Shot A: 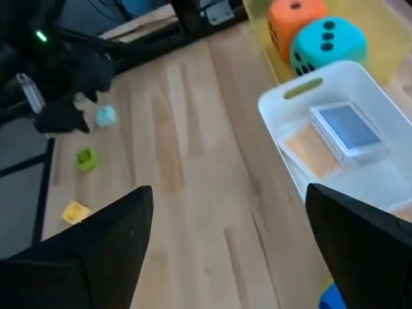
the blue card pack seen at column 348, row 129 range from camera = 0.355 m
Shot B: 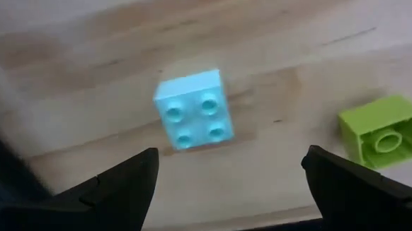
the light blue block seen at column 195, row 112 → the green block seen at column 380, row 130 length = 0.097 m
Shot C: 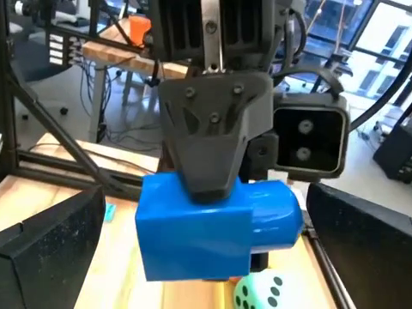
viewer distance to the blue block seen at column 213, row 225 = 0.089 m
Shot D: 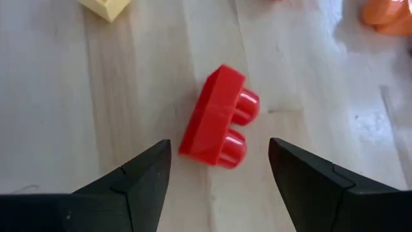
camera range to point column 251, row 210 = 0.155 m
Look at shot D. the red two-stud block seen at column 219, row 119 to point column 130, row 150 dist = 0.066 m
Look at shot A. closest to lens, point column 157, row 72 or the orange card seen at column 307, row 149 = the orange card seen at column 307, row 149
